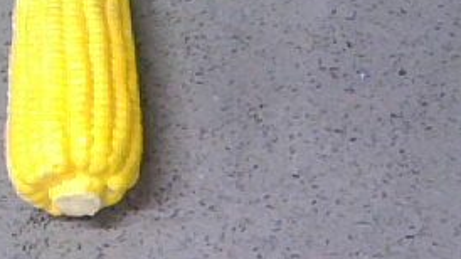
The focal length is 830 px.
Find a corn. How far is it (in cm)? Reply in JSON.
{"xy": [73, 135], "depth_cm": 29.7}
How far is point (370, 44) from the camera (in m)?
0.373
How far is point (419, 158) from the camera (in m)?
0.337
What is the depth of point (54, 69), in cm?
31.1
